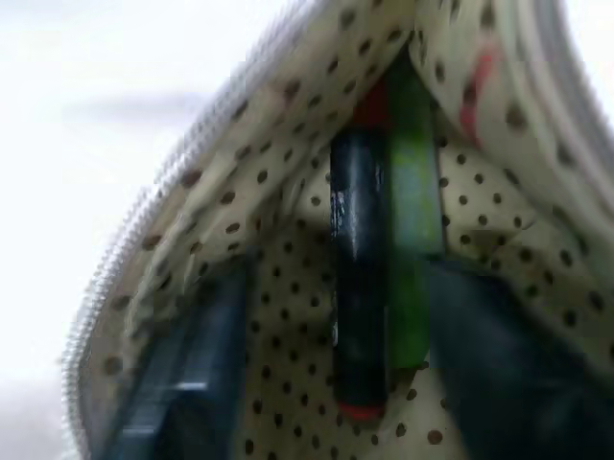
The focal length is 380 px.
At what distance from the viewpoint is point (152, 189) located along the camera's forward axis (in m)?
0.063

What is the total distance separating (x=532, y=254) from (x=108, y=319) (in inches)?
4.66

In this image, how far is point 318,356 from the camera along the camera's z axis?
0.423 feet

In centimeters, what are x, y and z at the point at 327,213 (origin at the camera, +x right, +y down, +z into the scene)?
(0.9, -0.6, 13.0)

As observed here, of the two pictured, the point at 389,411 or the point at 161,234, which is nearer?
the point at 161,234

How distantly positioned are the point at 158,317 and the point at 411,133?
9.2 centimetres

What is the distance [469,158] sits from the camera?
127 mm

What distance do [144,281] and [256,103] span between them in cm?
3.7

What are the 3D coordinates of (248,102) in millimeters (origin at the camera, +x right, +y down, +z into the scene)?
(-9, -21, 62)

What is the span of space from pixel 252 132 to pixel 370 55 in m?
0.041

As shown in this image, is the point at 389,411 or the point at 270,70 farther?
the point at 389,411

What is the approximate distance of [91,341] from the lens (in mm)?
63

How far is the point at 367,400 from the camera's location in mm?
112

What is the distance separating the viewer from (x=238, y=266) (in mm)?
94

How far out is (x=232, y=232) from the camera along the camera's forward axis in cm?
9.1

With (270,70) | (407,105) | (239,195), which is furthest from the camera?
(407,105)

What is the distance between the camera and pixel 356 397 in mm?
113

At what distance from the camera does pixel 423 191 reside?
12.1 cm

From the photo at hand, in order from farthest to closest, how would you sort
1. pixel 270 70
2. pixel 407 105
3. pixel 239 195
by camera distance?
pixel 407 105 → pixel 239 195 → pixel 270 70

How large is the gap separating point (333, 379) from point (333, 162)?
68 millimetres

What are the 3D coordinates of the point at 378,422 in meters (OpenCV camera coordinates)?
(0.025, 0.064, 0.125)
